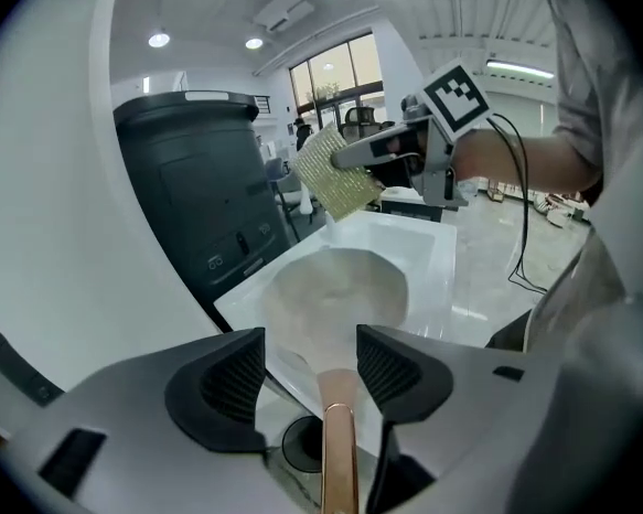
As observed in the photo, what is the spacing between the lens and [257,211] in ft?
1.86

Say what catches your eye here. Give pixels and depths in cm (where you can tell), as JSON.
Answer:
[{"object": "dark bin", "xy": [200, 190], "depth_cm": 37.1}, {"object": "handle", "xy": [339, 438]}]

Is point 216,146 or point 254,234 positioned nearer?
point 216,146

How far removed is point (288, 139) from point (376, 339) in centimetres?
690.2

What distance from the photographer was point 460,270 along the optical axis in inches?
55.51

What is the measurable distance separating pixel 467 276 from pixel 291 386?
1842 millimetres

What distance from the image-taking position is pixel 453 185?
0.16 m

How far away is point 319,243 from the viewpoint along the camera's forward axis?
0.57 m

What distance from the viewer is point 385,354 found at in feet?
0.23

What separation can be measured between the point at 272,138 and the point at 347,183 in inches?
259.15

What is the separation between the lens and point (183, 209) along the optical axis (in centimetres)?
34.5

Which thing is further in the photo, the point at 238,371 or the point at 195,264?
the point at 195,264

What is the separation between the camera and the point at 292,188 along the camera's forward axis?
128.4 centimetres

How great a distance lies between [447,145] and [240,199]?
1.793ft

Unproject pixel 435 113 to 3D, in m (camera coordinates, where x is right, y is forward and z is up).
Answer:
(0.106, 0.105, 0.130)

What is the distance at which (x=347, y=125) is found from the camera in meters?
1.35

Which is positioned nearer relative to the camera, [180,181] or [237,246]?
[180,181]

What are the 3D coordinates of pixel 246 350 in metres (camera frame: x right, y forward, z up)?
(-0.034, 0.068, -0.043)
